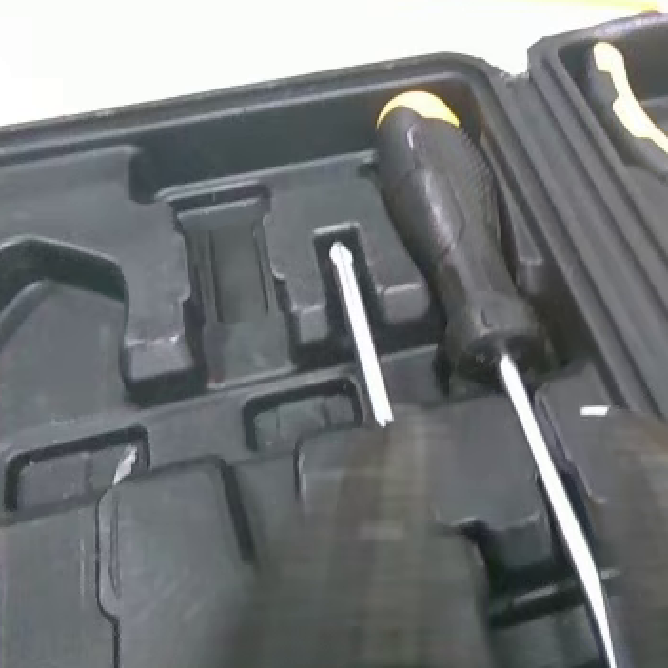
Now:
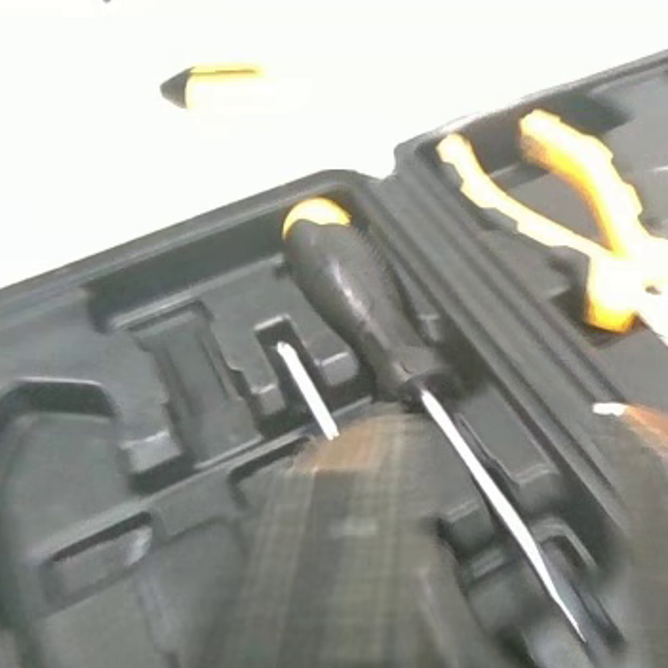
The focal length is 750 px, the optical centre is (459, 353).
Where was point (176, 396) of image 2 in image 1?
[207, 296]
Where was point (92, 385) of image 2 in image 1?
[110, 261]
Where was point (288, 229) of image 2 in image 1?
[383, 118]
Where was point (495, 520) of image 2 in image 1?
[556, 540]
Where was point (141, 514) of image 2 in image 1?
[133, 429]
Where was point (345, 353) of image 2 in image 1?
[416, 284]
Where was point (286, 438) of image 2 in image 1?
[322, 374]
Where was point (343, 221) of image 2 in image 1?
[452, 120]
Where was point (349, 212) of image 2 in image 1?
[459, 112]
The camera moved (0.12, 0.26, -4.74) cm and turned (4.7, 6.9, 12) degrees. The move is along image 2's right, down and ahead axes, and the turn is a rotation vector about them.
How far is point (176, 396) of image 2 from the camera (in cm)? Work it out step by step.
Same point in image 1: (207, 296)
Lens distortion: small
Corrected for the turn = (207, 296) rotated by (-4.7, -6.9, -12) degrees = (102, 422)
Parallax in x = 102 - 176 = -74 px
Pixels from centre = 102 - 459 = -357 px
Depth = (focal length * move right - pixels from centre * move ahead) / parallax = (750 * 0.12 - (-357) * (-4.74)) / (-74) = (90 - 1692.18) / (-74) = -1602.18 / (-74) = 21.7 cm
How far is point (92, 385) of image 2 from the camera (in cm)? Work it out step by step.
Same point in image 1: (110, 261)
Lens distortion: small
Corrected for the turn = (110, 261) rotated by (-4.7, -6.9, -12) degrees = (-11, 408)
Parallax in x = -11 - 92 = -103 px
Pixels from centre = -11 - 459 = -470 px
Depth = (focal length * move right - pixels from centre * move ahead) / parallax = (750 * 0.12 - (-470) * (-4.74)) / (-103) = (90 - 2227.8) / (-103) = -2137.8 / (-103) = 20.8 cm
